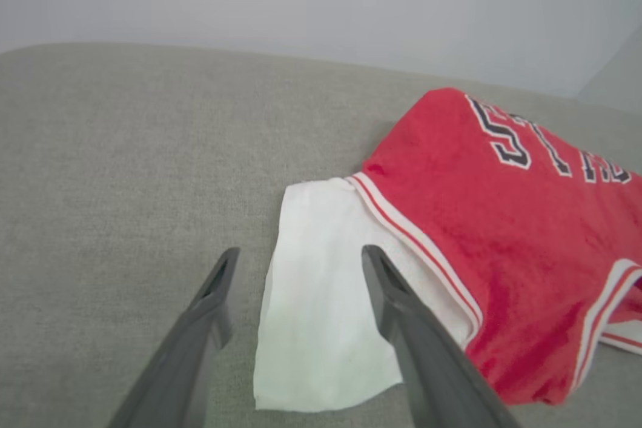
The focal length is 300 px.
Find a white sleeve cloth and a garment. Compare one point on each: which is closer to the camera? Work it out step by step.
White sleeve cloth: pixel (326, 364), depth ≈ 15.7 cm
Garment: pixel (550, 235), depth ≈ 17.8 cm
Compare the depths: 15.7 < 17.8
Closer: white sleeve cloth
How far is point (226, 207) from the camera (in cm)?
21.0
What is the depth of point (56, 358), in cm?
15.2
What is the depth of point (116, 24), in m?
0.415
